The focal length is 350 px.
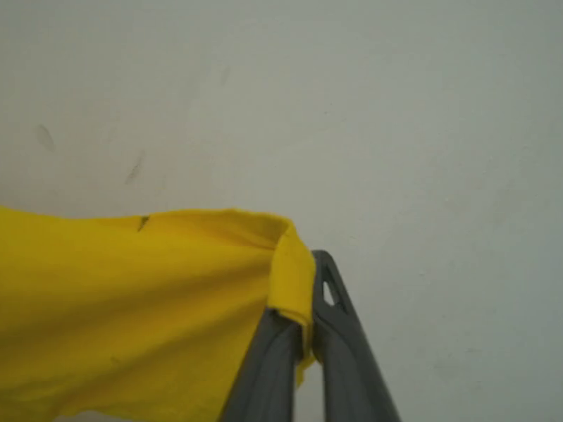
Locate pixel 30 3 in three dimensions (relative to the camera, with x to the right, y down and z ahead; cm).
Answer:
(-14.3, -11.9, 20.5)

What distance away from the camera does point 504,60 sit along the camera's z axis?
0.623 feet

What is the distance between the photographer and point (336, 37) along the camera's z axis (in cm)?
19.4

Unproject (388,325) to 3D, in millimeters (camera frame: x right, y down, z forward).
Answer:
(83, 89, 262)

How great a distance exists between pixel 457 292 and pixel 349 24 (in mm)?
196

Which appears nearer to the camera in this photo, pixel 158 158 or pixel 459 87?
pixel 459 87

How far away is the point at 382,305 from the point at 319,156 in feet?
0.41

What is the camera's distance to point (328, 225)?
0.777ft

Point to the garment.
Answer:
(72,316)

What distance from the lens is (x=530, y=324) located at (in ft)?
0.82

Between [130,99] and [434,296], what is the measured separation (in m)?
0.24

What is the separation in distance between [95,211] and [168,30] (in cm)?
13.1

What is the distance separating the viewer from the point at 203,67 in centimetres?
20.8

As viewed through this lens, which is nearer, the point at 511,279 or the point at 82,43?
the point at 82,43

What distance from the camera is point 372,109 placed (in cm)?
20.6

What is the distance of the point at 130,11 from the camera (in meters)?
0.20

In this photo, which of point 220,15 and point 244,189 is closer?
point 220,15

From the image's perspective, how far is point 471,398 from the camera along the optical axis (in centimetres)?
28.4
